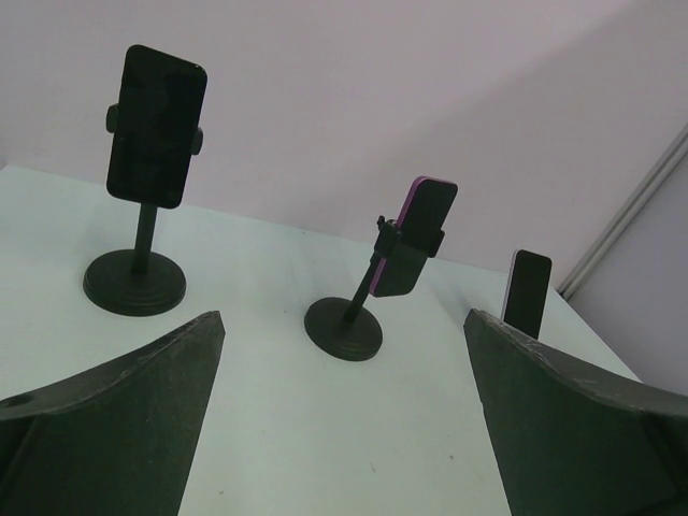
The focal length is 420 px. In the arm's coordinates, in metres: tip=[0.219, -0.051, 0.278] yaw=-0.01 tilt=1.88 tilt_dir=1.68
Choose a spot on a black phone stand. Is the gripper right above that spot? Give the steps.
Black phone stand: at (137, 282)
Going straight down, the gripper lands: below the image
Offset right in the image ≈ -0.165 m
Offset up in the image ≈ 0.287 m
Image right, in the arm's axes = (cos(yaw), sin(yaw)) = (cos(-0.01), sin(-0.01)) = (1.000, -0.010)
Image up, in the arm's axes = (-sin(yaw), cos(yaw)) = (0.010, 1.000)
Move = offset right · image right + offset up · image up = -0.165 · (1.000, -0.010) + 0.287 · (0.010, 1.000) = (-0.162, 0.289) m
Goal = tip + move = (0.219, -0.051) + (-0.162, 0.289) = (0.057, 0.238) m
Length of the move = √((-0.162)² + 0.289²) = 0.331 m
Lined up (within 0.02 m)? 0.331 ≥ 0.02, so no
